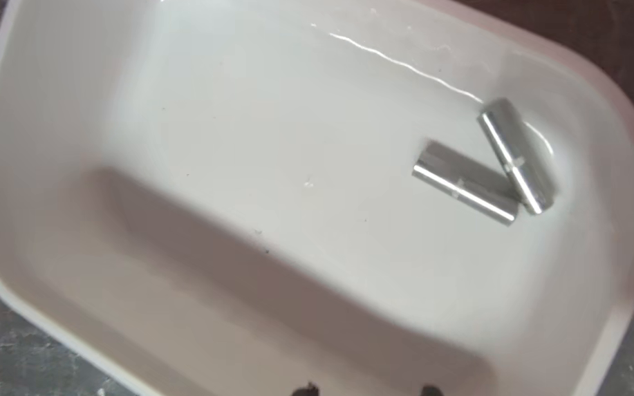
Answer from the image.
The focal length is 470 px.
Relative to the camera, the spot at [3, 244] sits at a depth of 212 mm.
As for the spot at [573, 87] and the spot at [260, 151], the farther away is the spot at [260, 151].
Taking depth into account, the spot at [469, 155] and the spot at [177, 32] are 157 mm apart.
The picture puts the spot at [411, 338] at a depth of 215 mm.
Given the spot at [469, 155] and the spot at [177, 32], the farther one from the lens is the spot at [177, 32].
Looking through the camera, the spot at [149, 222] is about 255 mm away.
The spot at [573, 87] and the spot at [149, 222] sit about 209 mm from each other.
